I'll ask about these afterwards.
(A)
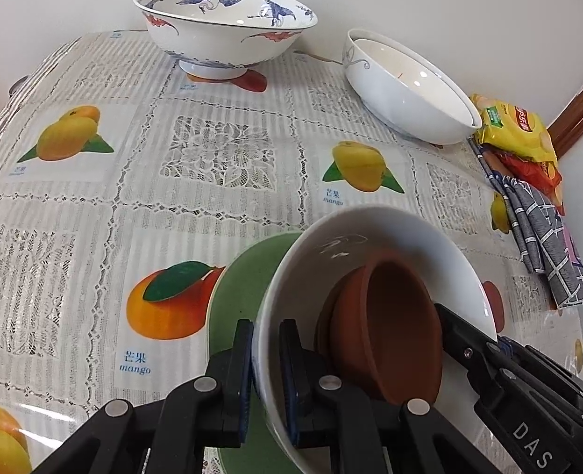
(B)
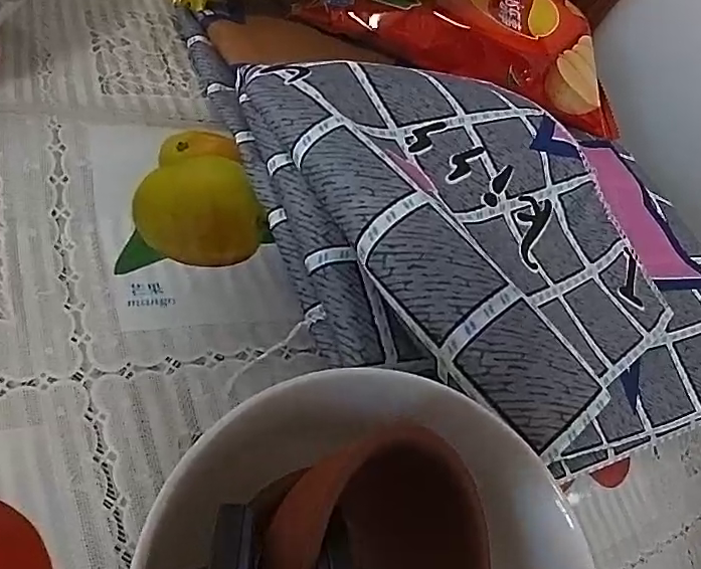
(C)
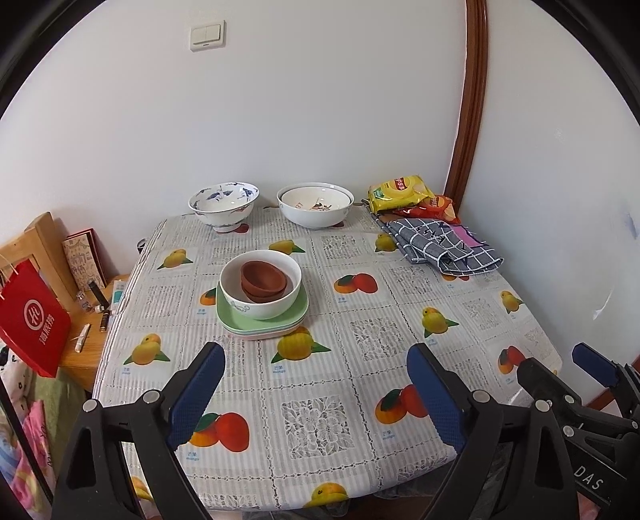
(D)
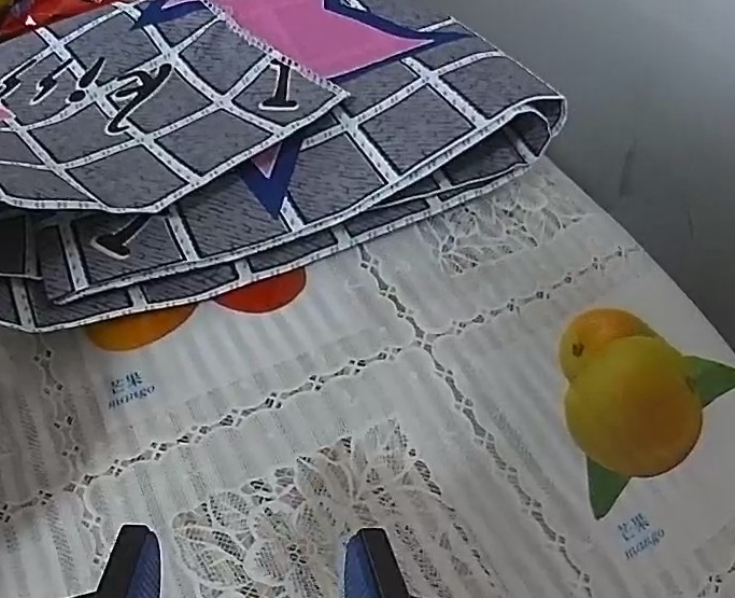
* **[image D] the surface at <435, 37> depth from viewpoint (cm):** 29
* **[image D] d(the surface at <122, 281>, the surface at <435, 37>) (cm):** 18
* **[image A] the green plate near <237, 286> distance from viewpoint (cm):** 12
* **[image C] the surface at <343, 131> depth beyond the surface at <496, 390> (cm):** 32
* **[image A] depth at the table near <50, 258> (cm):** 13
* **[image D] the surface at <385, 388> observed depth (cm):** 21
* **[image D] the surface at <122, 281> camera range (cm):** 21
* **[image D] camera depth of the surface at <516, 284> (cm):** 25
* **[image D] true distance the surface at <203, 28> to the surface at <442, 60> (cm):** 11
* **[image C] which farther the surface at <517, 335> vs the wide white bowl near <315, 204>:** wide white bowl near <315, 204>
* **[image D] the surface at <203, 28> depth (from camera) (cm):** 29
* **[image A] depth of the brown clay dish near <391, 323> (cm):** 13
